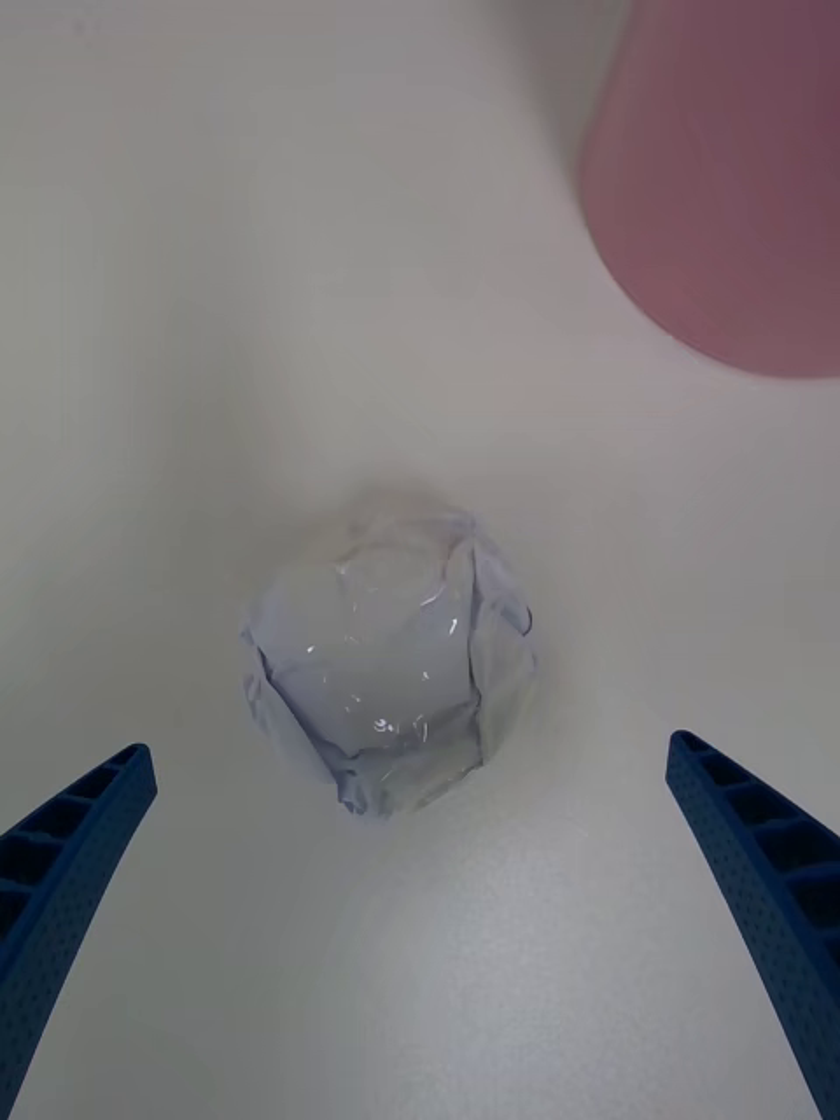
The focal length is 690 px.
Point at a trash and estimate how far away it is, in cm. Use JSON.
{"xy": [391, 674], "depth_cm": 14.9}
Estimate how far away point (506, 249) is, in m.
0.246
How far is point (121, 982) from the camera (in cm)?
19.2
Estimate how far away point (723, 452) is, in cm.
23.5
